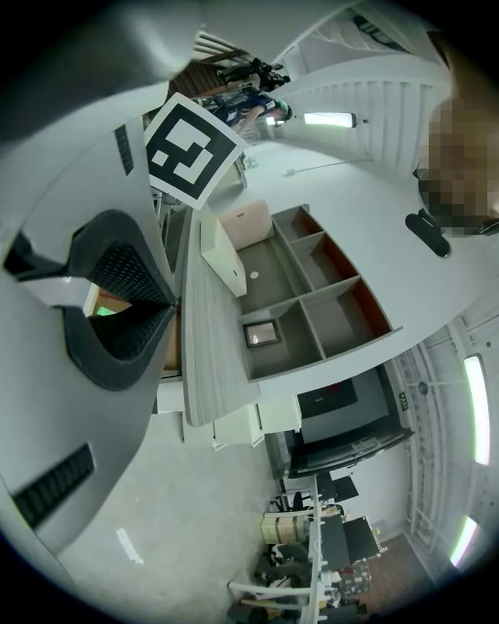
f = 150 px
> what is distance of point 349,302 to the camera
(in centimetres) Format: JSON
{"estimate_cm": 60.2}
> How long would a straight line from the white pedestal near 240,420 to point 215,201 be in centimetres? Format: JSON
{"estimate_cm": 206.1}
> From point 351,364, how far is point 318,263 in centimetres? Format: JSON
{"estimate_cm": 52.3}
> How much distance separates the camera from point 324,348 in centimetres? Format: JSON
{"estimate_cm": 56.6}
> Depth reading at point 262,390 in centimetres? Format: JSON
{"estimate_cm": 57.8}
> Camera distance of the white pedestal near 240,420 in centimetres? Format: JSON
{"estimate_cm": 76.8}
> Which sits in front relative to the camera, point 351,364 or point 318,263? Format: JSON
{"estimate": "point 351,364"}
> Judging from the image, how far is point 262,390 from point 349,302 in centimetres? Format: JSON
{"estimate_cm": 55.4}
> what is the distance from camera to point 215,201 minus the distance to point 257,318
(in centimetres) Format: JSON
{"estimate_cm": 80.7}
